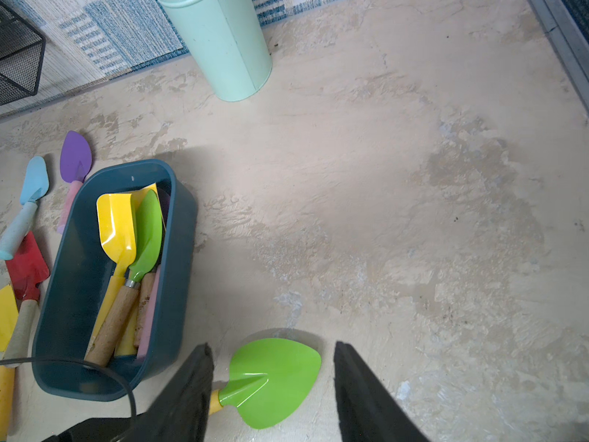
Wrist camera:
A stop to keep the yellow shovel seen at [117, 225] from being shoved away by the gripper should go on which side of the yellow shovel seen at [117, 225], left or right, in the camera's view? Left
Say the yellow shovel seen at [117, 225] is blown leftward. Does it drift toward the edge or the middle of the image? The edge
